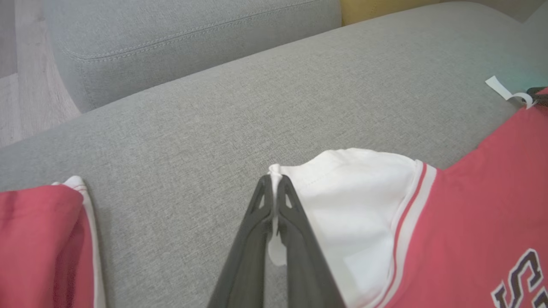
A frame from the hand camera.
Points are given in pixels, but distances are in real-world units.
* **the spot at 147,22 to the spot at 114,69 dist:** 8.5 cm.
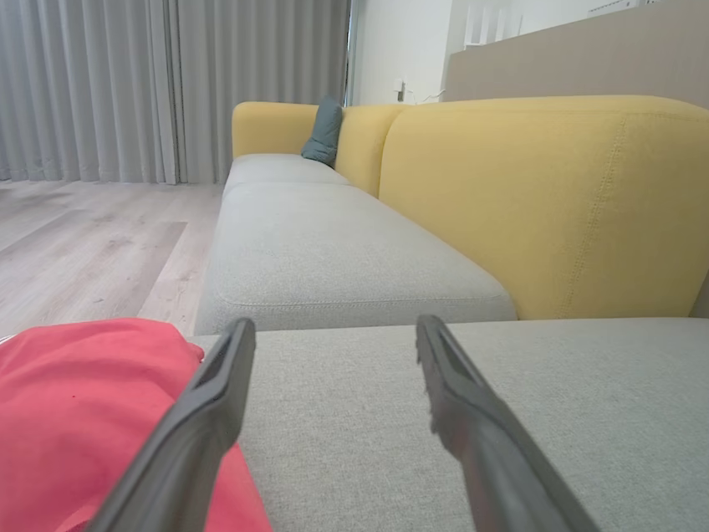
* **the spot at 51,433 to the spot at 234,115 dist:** 284.9 cm.
